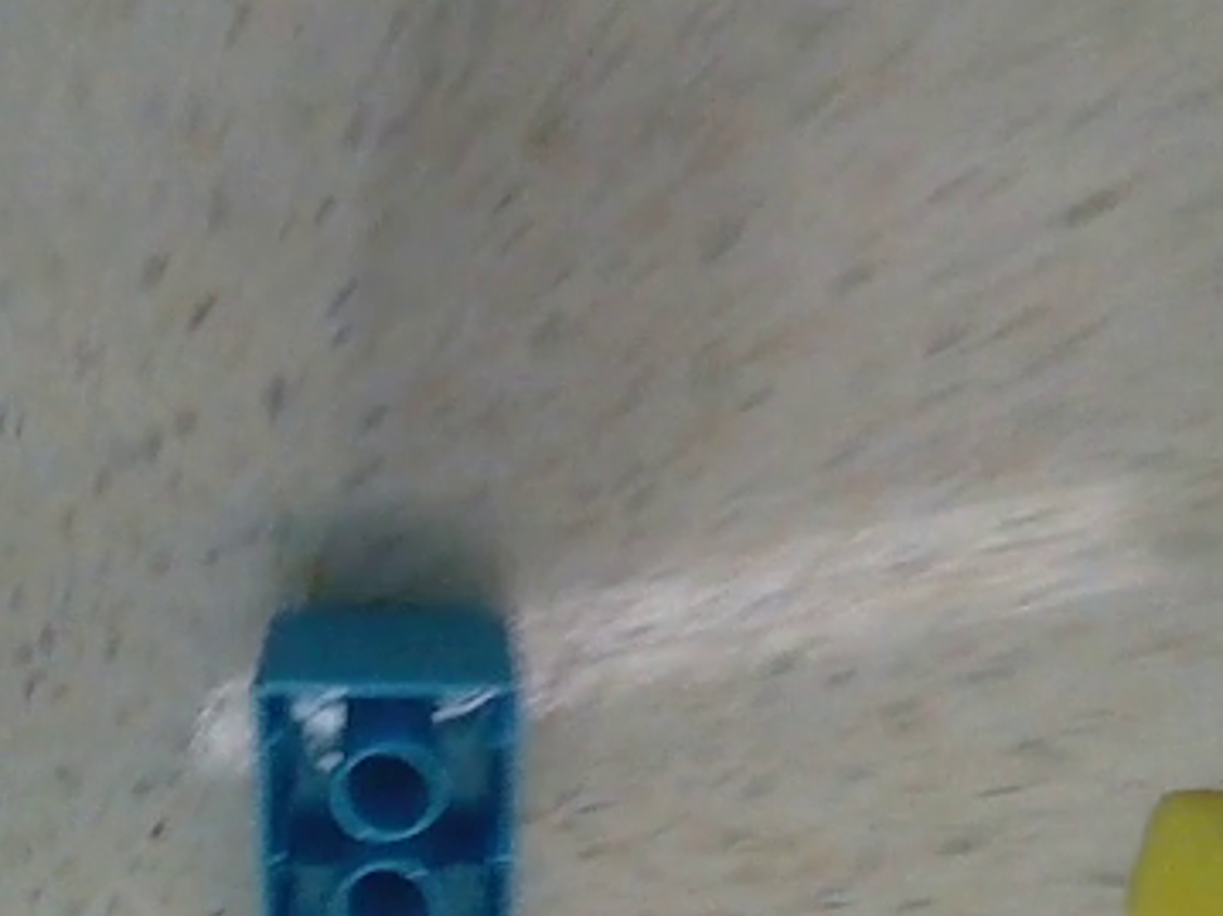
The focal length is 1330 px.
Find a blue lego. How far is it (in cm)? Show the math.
Pixel: (383, 703)
Edges: (264, 866), (512, 866)
Apparent size = 512 - 264 = 248 px
True size ~ 3.0 cm
Depth = focal length * true size / apparent size = 1330 * 3.0 / 248 = 16.1 cm
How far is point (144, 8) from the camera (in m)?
0.16
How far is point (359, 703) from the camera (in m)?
0.16
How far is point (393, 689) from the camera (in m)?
0.15
